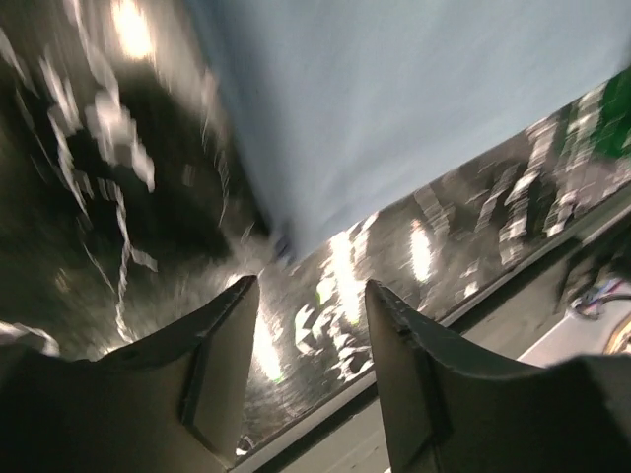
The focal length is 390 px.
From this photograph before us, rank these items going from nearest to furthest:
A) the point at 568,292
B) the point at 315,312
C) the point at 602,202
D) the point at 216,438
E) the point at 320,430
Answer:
the point at 216,438 → the point at 315,312 → the point at 320,430 → the point at 602,202 → the point at 568,292

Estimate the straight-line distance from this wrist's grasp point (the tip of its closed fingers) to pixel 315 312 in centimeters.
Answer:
4.7

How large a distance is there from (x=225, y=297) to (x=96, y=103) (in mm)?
65

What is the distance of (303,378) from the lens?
21.4cm

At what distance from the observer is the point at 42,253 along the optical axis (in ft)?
0.36

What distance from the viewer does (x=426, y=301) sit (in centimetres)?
25.0

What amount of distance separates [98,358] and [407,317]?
11.1 cm

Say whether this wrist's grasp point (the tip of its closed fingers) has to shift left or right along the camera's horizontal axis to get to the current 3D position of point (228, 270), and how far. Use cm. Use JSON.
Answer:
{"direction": "left", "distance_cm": 3.3}

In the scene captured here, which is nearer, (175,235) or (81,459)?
(81,459)

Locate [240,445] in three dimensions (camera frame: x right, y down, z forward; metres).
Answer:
(-0.043, 0.114, 0.212)

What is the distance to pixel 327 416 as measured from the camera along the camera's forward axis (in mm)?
251

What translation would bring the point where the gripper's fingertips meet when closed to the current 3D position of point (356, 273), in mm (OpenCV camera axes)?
(22, -2, 47)

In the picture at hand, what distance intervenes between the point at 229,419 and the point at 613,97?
31.2cm

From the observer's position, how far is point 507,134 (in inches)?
8.31

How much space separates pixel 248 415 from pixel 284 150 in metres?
0.14

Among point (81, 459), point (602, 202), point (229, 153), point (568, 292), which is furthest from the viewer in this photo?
point (568, 292)

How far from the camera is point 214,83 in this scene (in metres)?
0.12

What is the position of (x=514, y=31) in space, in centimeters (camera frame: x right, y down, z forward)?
(9.1, -9.7, 17.5)

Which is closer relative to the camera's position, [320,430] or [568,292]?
[320,430]

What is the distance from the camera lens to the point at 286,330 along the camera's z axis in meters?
0.19

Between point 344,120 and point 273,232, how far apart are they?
0.169 ft

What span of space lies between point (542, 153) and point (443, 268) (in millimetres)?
98

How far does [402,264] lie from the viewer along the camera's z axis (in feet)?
0.70

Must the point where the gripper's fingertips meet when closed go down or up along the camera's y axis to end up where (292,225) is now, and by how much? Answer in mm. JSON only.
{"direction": "up", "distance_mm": 25}

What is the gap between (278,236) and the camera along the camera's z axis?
156 mm

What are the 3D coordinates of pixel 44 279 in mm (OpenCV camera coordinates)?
(-82, 12, 115)
